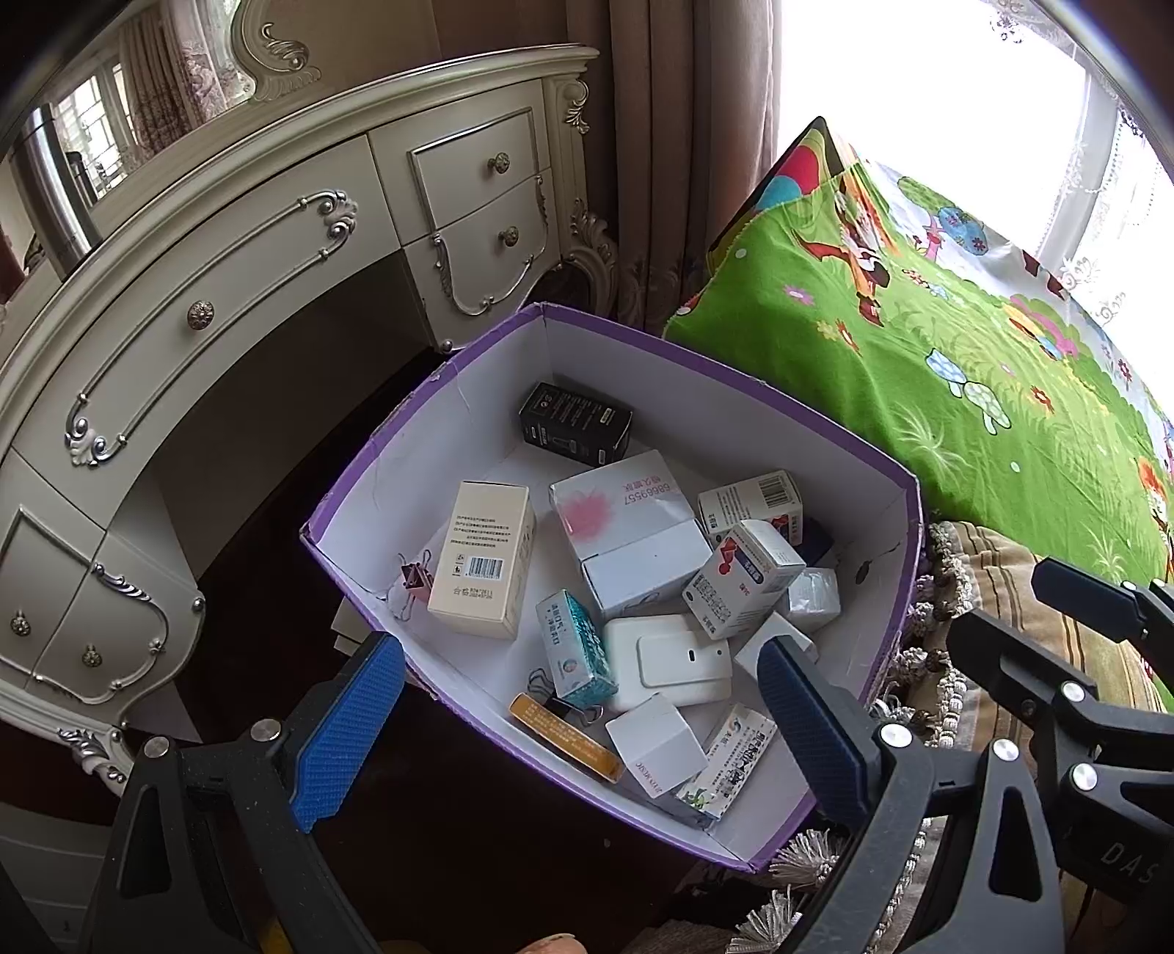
further back: the white case @ (670, 657) or the black box @ (564, 422)	The black box
the black box @ (564, 422) physical width	2 inches
length (the black box @ (564, 422))	3 inches
the teal box @ (580, 671) camera depth	9 inches
